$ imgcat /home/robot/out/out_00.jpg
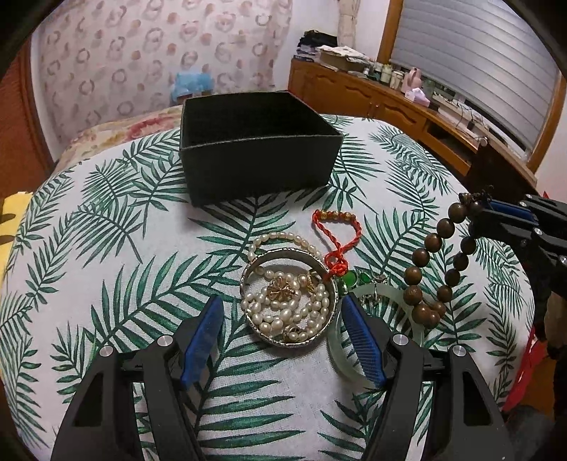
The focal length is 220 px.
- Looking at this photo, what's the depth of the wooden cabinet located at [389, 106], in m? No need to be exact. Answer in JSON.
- {"estimate_m": 1.07}
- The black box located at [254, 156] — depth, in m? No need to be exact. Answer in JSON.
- {"estimate_m": 0.15}
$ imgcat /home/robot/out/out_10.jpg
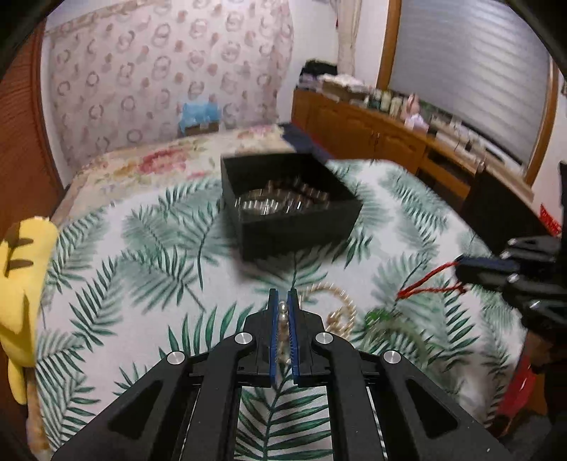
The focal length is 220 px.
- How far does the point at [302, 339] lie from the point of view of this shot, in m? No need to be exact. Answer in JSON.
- {"estimate_m": 0.08}
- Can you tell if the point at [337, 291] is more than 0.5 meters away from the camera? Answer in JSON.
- {"estimate": false}
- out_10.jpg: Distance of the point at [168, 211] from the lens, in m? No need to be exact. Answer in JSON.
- {"estimate_m": 0.25}
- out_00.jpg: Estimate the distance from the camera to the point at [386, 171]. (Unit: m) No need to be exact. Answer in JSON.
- {"estimate_m": 0.25}
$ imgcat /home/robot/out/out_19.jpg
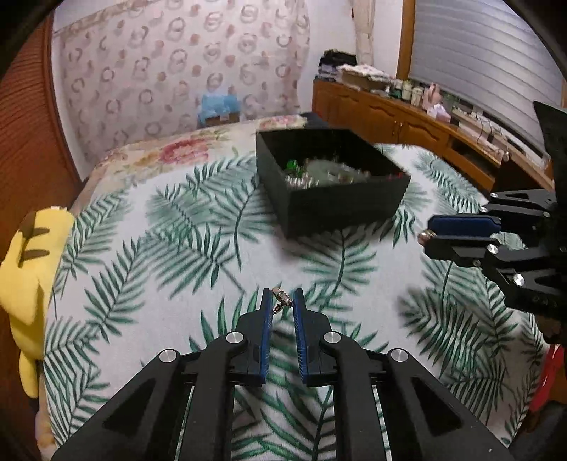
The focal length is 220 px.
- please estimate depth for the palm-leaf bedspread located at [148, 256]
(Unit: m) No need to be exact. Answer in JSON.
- {"estimate_m": 0.18}
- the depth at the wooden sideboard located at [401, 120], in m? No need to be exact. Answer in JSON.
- {"estimate_m": 1.16}
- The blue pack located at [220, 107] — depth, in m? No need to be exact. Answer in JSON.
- {"estimate_m": 1.61}
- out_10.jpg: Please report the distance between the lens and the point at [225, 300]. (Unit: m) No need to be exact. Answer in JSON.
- {"estimate_m": 0.18}
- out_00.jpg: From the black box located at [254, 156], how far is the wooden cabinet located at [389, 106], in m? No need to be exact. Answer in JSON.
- {"estimate_m": 1.41}
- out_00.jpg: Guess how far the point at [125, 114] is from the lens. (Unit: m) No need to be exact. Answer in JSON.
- {"estimate_m": 1.29}
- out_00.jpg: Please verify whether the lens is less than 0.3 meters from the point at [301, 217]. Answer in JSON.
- {"estimate": true}
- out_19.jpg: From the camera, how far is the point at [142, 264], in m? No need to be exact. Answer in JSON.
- {"estimate_m": 0.17}
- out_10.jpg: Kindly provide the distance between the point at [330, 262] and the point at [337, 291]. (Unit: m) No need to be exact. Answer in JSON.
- {"estimate_m": 0.03}
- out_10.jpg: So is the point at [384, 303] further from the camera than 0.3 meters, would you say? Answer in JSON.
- {"estimate": false}
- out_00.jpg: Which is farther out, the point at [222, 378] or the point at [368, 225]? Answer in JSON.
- {"estimate": "point at [368, 225]"}
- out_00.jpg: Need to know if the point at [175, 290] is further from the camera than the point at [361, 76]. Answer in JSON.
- {"estimate": false}
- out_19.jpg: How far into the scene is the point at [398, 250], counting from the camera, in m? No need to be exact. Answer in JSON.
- {"estimate_m": 0.19}
